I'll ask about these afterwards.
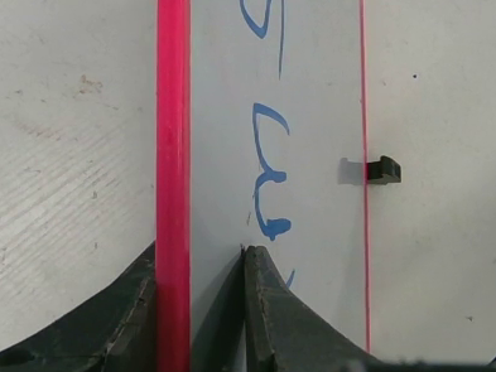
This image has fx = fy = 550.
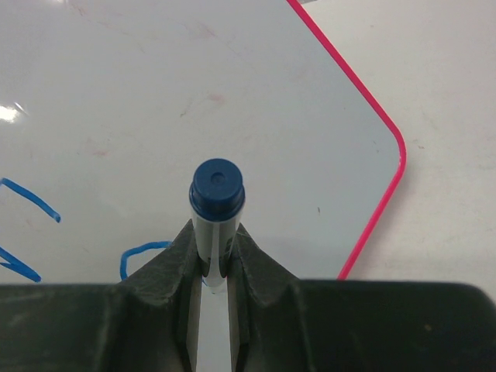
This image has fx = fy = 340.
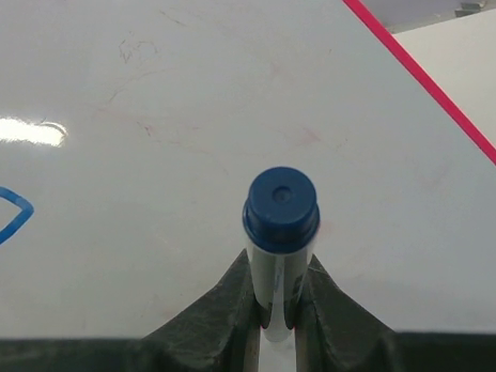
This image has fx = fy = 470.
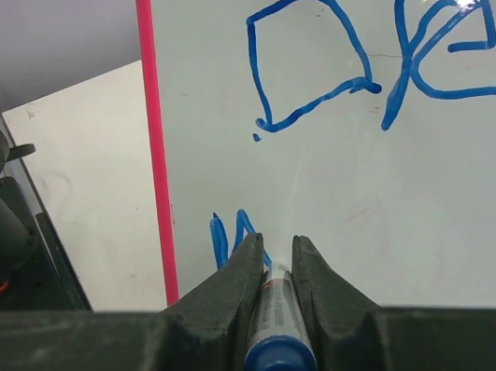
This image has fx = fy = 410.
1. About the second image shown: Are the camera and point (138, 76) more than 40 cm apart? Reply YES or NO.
NO
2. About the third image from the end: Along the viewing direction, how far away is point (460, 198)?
24.5 cm
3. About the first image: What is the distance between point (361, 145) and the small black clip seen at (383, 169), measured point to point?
3.4 cm
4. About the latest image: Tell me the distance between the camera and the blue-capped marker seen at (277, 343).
6.9 cm
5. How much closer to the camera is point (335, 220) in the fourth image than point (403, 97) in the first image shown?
26.8 cm
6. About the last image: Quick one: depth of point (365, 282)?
16.8 cm
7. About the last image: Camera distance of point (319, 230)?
16.6 cm
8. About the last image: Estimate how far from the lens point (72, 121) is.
48.4 cm
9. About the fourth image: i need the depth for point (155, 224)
37.6 cm
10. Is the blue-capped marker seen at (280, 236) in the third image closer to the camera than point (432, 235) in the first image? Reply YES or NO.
YES
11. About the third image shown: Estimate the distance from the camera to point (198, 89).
17.8 cm
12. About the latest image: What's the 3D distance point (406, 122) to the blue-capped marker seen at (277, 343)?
11.2 cm
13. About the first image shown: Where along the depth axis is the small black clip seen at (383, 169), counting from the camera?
40.9 cm
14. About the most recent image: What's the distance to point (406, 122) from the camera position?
15.1 cm
